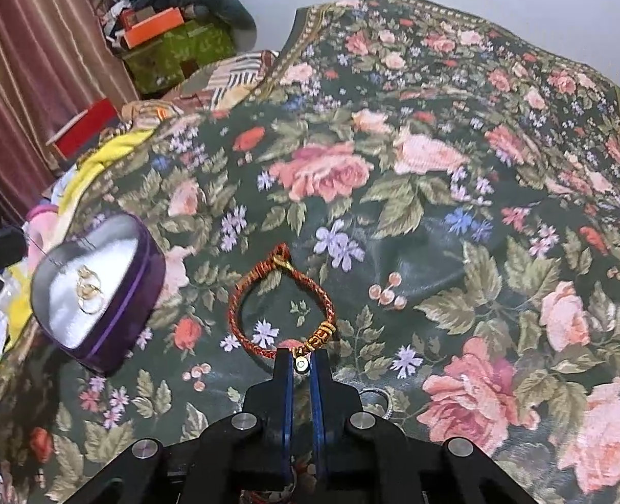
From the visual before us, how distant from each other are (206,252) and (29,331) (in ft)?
0.79

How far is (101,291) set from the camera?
16.0 centimetres

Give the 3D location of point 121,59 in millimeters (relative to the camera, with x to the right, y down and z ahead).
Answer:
(-978, -1069, 1234)

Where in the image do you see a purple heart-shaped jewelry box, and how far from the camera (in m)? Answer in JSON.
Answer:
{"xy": [137, 296], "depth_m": 0.162}

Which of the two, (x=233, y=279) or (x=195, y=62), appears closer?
(x=233, y=279)

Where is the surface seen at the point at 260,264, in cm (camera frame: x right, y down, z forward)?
(-2.7, 0.7, 17.4)

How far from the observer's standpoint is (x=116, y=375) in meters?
0.15

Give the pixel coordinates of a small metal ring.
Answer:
[376,396]

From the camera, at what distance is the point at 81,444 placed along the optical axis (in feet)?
0.39

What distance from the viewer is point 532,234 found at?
0.458 feet

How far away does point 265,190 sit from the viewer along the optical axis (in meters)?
0.19

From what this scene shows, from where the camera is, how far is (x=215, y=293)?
17.7 cm

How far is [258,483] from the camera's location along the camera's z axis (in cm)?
6.0

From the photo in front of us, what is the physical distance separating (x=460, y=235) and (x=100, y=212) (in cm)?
28.4

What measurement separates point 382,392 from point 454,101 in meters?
0.32

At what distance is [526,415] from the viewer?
3.88 inches

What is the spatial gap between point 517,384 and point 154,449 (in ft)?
0.48

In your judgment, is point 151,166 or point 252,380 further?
point 151,166

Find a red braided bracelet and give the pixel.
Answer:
[254,296]

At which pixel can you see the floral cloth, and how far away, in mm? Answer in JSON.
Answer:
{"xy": [407, 199], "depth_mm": 168}

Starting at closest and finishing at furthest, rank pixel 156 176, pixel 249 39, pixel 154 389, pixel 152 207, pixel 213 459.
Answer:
pixel 213 459 < pixel 154 389 < pixel 152 207 < pixel 156 176 < pixel 249 39
